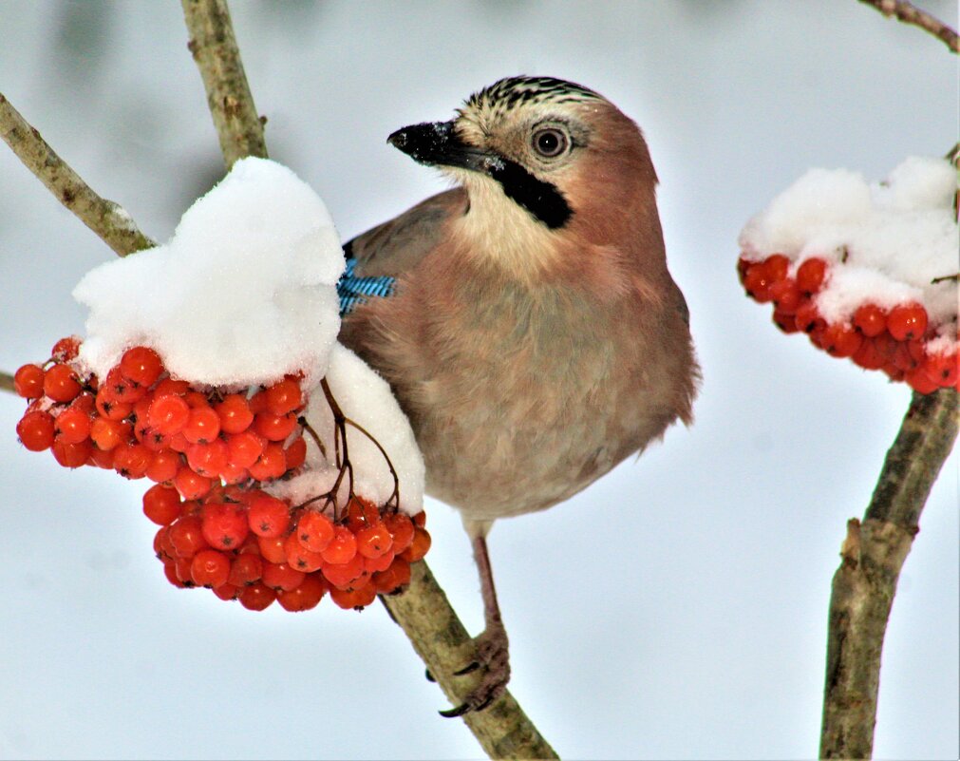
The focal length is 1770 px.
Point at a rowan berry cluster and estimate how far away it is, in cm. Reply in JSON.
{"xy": [219, 482], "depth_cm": 45.3}
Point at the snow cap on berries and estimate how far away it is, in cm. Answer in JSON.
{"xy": [227, 286], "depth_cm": 42.9}
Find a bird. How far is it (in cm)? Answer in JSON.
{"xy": [525, 312], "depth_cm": 53.5}
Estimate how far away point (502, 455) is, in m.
0.55
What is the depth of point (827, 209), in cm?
53.9
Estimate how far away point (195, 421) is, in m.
0.42
